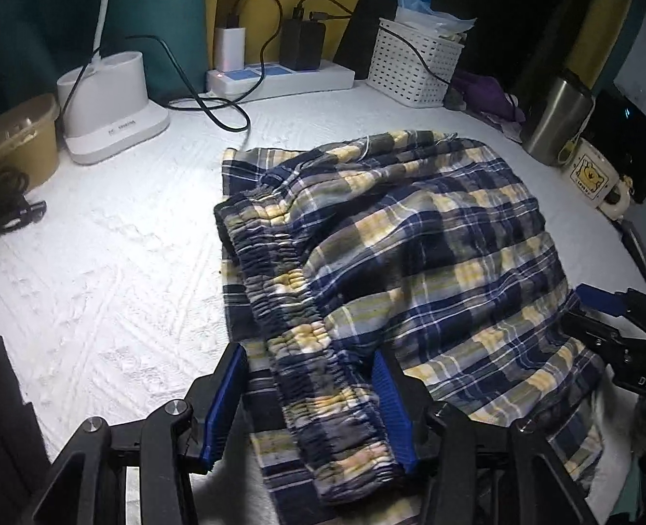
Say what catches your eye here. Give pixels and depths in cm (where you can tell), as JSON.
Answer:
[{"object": "white quilted tabletop", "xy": [117, 295], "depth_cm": 12.7}, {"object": "gathered elastic waistband", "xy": [290, 324], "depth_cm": 11.1}, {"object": "charger cables", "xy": [213, 107]}, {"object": "plaid pants", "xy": [405, 266], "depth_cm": 12.7}]

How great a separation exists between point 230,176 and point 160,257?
6.5 centimetres

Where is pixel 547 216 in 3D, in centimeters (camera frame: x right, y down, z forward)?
(27.1, -5.9, 27.6)

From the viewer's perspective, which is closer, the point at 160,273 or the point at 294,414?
the point at 294,414

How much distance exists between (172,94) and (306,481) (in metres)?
0.361

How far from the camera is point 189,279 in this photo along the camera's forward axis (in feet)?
0.470

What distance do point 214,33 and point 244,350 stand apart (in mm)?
338

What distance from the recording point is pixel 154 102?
24.0cm

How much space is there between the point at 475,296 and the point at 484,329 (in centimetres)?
1.9

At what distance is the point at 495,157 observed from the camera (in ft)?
0.693

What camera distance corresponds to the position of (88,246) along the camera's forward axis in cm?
14.0

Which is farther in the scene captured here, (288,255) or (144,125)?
(144,125)

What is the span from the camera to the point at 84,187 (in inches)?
6.61

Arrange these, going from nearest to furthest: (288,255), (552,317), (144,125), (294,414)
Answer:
(294,414) → (288,255) → (552,317) → (144,125)

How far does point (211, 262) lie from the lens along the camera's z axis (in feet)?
0.502

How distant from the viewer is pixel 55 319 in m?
0.108

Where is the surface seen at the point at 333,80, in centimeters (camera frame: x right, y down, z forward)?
(1.7, -24.0, 33.5)

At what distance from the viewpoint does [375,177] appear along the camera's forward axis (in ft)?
0.468
